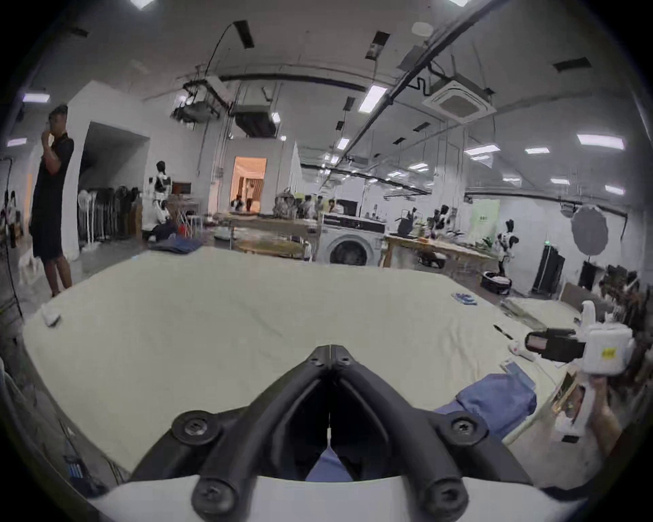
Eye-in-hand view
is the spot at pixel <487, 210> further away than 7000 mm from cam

no

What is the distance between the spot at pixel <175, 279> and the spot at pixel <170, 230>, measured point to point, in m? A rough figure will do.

3.29

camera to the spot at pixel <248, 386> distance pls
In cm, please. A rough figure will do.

30

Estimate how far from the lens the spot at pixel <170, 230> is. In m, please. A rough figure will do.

2.82

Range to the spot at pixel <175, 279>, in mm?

589

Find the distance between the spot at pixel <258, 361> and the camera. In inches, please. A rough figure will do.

15

